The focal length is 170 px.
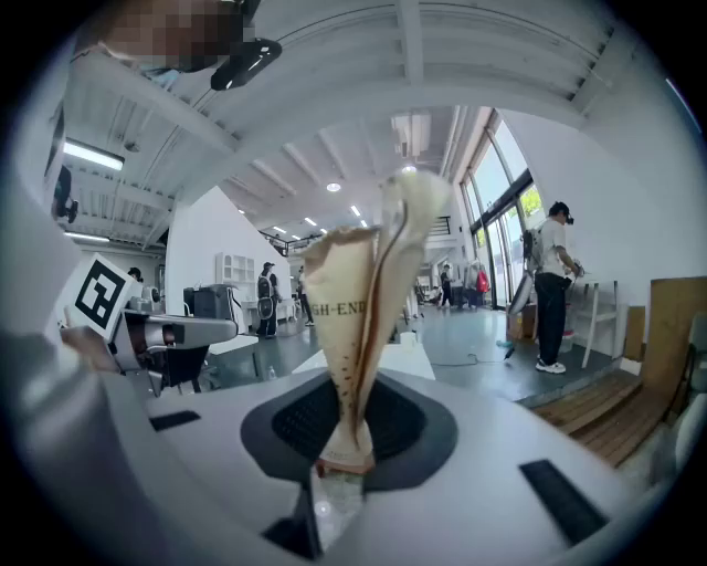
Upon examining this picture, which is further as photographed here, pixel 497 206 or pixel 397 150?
pixel 397 150

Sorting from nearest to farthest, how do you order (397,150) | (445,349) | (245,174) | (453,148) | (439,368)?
1. (439,368)
2. (445,349)
3. (453,148)
4. (397,150)
5. (245,174)

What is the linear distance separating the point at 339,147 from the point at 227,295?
636.4 cm

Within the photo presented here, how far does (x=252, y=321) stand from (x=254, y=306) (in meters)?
0.497

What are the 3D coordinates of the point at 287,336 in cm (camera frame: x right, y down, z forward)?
(-150.3, 118.0, 340.9)

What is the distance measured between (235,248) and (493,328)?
6.047 m

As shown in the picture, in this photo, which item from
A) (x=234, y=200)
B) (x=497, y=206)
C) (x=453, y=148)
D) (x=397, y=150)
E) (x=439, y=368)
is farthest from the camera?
(x=234, y=200)

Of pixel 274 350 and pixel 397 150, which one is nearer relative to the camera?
pixel 274 350

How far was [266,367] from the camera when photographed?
73.05 inches

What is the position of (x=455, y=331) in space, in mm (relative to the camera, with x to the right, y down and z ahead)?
(1818, 877, 2702)

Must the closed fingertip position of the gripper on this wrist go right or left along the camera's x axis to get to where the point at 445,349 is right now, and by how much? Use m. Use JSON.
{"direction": "right", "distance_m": 1.188}

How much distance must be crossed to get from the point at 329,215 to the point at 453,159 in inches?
246.80

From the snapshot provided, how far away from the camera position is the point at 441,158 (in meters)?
4.906

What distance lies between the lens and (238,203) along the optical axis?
23.972ft

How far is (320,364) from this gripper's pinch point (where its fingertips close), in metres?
0.765

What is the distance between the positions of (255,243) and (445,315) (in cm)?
584.0

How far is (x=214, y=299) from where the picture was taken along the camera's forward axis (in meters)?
2.056

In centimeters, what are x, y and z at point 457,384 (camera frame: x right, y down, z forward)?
(85.6, 85.0, 113.9)

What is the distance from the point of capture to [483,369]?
1269 millimetres

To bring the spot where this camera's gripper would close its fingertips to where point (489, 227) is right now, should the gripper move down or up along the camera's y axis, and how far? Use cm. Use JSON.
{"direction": "up", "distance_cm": 167.6}

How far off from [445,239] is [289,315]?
6.895m

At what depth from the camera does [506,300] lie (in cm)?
335.3

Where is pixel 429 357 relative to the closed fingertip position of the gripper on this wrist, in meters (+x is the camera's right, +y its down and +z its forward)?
(0.881, 0.838, 1.686)

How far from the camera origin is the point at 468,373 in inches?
50.37

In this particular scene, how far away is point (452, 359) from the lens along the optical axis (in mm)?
1629

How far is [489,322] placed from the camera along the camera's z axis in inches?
113.73
